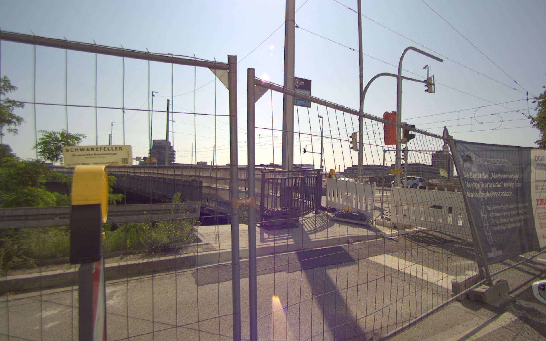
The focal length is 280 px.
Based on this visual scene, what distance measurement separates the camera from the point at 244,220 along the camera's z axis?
27.8 feet

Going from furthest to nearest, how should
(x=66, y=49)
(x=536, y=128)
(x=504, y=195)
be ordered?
(x=536, y=128), (x=504, y=195), (x=66, y=49)

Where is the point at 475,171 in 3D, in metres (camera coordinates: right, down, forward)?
(2.99, -0.01, 4.18)

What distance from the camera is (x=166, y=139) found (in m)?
35.6

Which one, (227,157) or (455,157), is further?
(455,157)

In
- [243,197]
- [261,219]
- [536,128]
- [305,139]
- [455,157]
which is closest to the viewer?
[305,139]

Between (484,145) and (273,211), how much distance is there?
4.13 meters

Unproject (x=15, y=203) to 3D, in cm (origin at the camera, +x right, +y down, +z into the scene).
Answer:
(-446, 52, 480)

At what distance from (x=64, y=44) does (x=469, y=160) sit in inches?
187

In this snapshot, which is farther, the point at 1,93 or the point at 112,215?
the point at 1,93

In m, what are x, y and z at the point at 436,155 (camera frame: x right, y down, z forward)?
(1.95, -0.20, 3.39)

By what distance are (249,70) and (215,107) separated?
386mm

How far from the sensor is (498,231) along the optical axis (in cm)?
416

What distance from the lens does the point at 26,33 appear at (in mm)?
1082

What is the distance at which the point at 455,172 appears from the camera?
372cm

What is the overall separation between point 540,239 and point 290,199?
5995 mm

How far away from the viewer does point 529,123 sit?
35406mm

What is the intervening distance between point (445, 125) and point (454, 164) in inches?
304

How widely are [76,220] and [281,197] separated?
18.5 feet

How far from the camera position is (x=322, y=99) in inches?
75.5

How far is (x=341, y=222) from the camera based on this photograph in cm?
739

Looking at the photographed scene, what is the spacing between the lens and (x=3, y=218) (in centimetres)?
426
